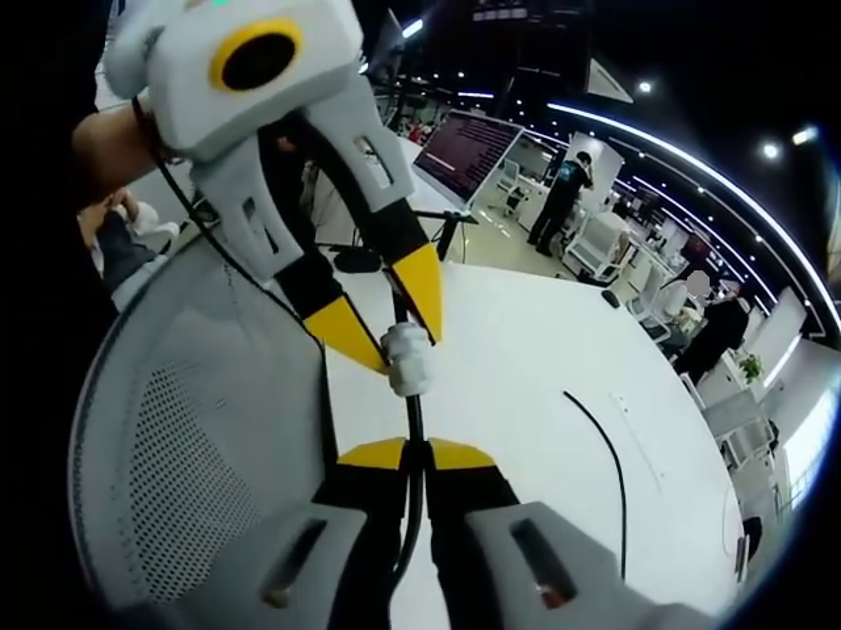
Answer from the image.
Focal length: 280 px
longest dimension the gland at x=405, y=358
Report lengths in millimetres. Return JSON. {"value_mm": 32}
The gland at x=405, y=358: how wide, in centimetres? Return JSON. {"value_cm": 1.9}
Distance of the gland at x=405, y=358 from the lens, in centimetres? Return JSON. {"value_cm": 11.6}
